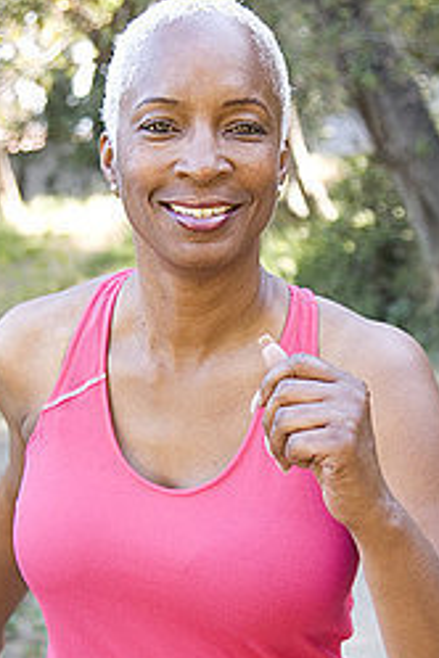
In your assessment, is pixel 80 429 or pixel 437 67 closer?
pixel 80 429

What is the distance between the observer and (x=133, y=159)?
6.81ft

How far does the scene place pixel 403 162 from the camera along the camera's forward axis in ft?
43.7

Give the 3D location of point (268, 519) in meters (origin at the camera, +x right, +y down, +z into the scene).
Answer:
(0.06, 0.22, 1.88)

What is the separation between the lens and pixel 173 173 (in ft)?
6.68

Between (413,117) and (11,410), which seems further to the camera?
(413,117)

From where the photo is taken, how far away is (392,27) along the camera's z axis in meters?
12.6

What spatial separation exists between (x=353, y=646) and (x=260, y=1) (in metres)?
6.86

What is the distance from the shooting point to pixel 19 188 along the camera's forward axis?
93.9 ft

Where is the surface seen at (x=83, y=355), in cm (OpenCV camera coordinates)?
(-18, 4, 216)

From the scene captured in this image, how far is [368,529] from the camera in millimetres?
1705

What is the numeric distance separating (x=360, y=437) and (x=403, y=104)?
1166 cm

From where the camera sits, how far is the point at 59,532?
1957mm

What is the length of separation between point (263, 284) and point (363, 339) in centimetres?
22

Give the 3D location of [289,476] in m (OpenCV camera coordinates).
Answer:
(0.08, 0.18, 1.90)

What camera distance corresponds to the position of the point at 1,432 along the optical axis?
36.5 ft

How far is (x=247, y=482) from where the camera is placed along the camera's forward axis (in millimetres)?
1908

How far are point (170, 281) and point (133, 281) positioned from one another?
0.18 m

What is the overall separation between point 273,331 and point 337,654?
44cm

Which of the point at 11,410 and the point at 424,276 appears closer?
the point at 11,410

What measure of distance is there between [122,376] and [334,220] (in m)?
13.3
